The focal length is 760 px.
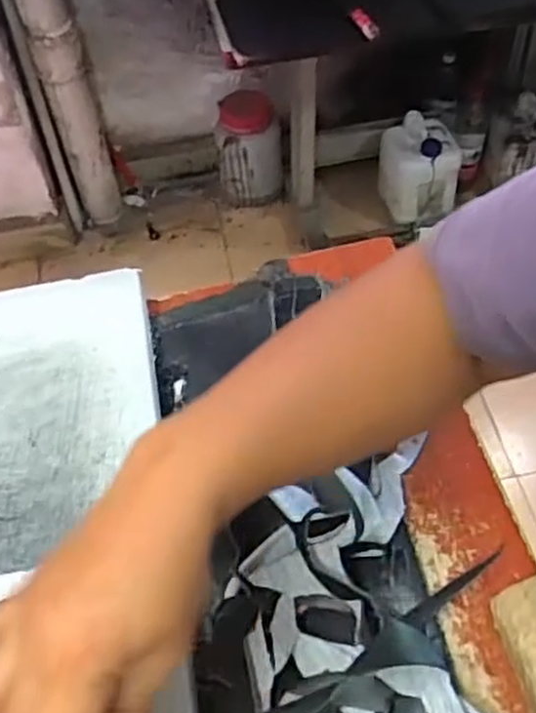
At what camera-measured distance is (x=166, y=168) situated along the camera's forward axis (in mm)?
2174

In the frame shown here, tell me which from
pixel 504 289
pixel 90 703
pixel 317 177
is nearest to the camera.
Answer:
pixel 90 703

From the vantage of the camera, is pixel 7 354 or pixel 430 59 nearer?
pixel 7 354

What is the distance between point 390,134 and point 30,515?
1.588m

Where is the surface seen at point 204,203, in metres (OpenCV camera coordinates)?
(-0.177, -0.431, 2.104)

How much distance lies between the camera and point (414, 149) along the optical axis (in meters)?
1.821

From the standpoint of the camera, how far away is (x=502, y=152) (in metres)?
1.853

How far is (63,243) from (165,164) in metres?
0.370

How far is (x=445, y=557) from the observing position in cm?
47.2

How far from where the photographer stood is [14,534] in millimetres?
478

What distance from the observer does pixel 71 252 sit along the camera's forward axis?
208.4 cm

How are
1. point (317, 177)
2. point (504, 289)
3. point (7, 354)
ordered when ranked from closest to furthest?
point (504, 289) → point (7, 354) → point (317, 177)

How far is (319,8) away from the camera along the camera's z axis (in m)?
1.609

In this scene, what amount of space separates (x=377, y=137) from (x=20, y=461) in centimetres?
167.0

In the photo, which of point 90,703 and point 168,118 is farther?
point 168,118

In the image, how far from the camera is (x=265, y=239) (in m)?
2.054

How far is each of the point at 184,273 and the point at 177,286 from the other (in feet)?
0.133

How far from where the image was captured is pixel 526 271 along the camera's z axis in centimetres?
33.1

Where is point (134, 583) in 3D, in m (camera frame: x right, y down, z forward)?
(-0.055, 0.093, 0.316)

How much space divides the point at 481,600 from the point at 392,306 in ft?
0.625

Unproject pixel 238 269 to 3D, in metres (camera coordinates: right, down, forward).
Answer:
(-0.079, -0.237, 2.039)

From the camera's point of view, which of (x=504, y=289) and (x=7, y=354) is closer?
(x=504, y=289)

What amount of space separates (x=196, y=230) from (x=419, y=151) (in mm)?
640
